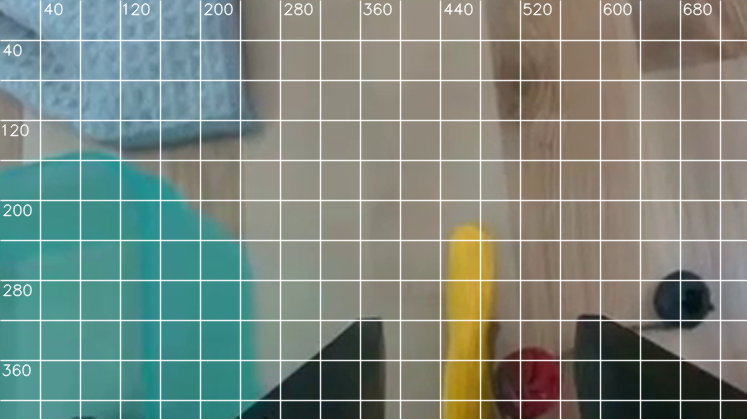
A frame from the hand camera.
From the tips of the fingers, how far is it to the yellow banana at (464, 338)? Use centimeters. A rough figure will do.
I'd put it at 9 cm.
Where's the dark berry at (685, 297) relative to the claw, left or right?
From what I can see, right.
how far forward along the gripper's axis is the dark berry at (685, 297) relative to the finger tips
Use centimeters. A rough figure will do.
7 cm along the approach axis.
